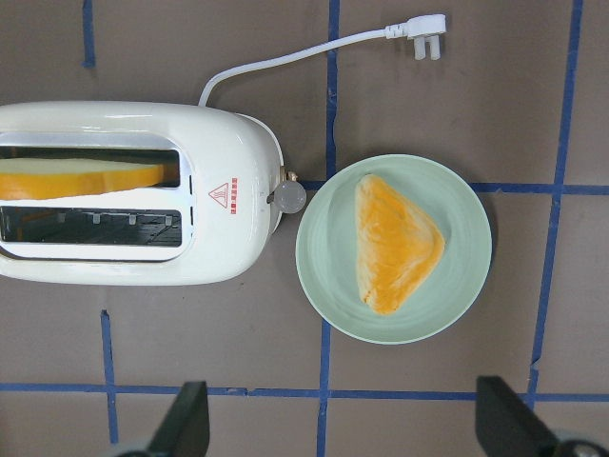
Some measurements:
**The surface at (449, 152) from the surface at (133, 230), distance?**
Roughly 12.5 inches.

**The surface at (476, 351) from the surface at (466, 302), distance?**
Roughly 2.9 inches.

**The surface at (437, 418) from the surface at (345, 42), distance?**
Roughly 16.9 inches.

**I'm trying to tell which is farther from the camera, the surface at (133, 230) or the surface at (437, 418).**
My answer is the surface at (437, 418).

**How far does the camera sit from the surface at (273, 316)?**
It's 19.3 inches away.

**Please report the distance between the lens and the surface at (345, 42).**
About 17.0 inches from the camera.

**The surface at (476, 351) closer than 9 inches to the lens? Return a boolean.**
False

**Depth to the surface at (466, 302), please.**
18.4 inches or so.

